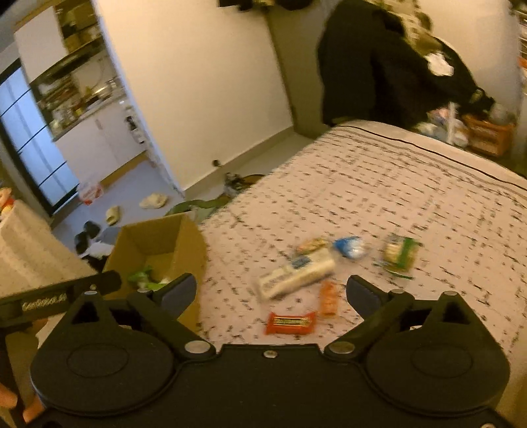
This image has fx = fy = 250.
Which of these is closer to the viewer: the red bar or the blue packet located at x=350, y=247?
red bar
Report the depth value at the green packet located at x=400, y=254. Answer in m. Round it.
0.30
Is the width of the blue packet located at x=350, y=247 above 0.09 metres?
no
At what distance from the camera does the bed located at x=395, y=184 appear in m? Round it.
0.42
